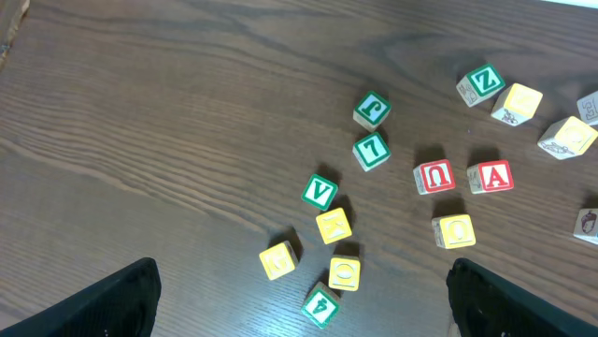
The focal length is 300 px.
[request] Is the green cube @ (370, 149)'s width bigger than 20 mm? True or false?
[reply] True
[request] The green cube @ (370, 149) from the yellow-topped end cube @ (346, 265), distance? Measure in mm. Number only.
[reply] 123
[request] What does the yellow-topped end cube @ (346, 265) measure across? Measure in mm. Number only.
[reply] 29
[request] How broad is the green-topped cube @ (320, 308)? Measure in mm. Number only.
[reply] 32
[request] need width of the yellow cube @ (333, 223)
Measure in mm. Number only.
[reply] 30
